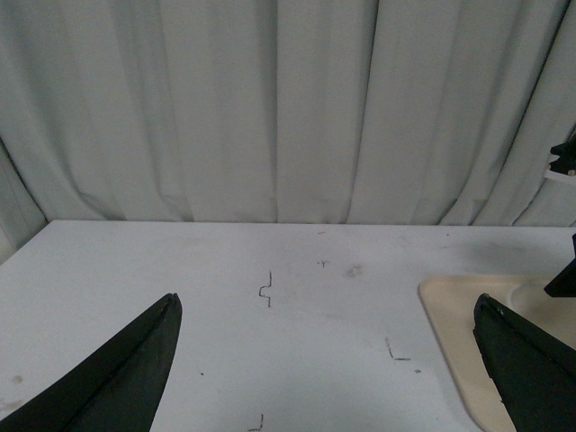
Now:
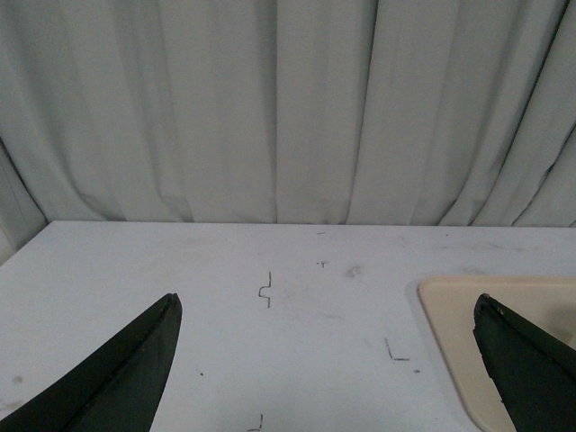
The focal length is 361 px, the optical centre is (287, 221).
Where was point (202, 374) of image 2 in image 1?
[202, 374]
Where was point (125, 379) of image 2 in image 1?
on the gripper
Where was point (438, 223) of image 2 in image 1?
[439, 223]
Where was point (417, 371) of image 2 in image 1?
[417, 370]
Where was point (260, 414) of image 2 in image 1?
[261, 414]
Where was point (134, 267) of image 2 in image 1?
[134, 267]
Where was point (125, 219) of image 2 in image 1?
[125, 218]
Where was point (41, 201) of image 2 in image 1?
[41, 200]
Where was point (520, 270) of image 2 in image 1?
[521, 270]
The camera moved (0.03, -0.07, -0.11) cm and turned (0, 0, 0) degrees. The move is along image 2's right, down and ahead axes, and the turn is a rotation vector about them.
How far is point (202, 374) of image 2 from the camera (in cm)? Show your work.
Match in image 1: (202, 374)
Lens distortion: small
Without the rotation = (202, 374) rotated by (0, 0, 0) degrees = (202, 374)
Parallax in x = 202 − 202 = 0 px, too small to triangulate
Estimated depth ≈ 36.7 cm
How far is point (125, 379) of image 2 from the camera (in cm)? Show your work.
Match in image 1: it moves with the camera, so can't triangulate
Estimated depth ≈ 7.2 cm
